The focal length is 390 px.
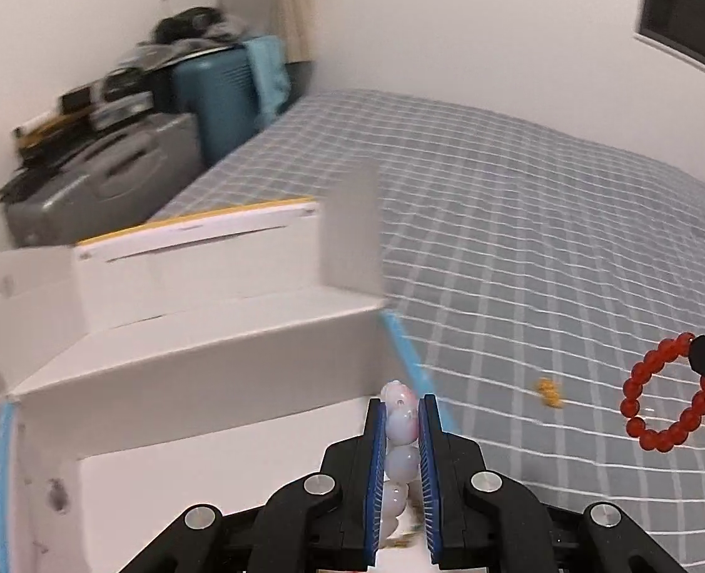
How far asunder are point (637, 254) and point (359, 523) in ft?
2.588

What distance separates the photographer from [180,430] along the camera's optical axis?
1.032 feet

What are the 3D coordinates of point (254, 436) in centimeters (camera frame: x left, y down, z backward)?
(9.4, 13.7, -33.3)

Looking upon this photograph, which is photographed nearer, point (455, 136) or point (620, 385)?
point (620, 385)

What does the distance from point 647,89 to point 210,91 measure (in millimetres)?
1196

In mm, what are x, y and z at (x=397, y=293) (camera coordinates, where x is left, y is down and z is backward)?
(-59, 8, -503)

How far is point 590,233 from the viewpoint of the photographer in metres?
0.651

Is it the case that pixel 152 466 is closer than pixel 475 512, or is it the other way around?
pixel 475 512

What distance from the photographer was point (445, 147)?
0.884 meters

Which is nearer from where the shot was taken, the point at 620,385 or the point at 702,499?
the point at 702,499

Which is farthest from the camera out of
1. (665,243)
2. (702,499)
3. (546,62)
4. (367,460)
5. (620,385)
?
(546,62)

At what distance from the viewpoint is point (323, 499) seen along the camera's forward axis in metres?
0.070

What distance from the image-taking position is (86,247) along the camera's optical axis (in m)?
0.418

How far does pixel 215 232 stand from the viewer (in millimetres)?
467

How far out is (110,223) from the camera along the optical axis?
0.624m

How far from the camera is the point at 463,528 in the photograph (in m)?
0.062

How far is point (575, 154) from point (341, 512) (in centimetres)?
109.6

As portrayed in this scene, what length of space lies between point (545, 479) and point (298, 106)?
3.594 feet

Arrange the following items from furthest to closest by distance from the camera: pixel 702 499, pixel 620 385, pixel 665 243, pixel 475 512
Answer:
pixel 665 243 > pixel 620 385 > pixel 702 499 > pixel 475 512

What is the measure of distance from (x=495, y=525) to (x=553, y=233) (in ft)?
2.268

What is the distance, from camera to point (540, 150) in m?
0.888

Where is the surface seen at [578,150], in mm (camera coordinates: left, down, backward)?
(-616, -400, -900)

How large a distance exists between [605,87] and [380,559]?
1.232 meters
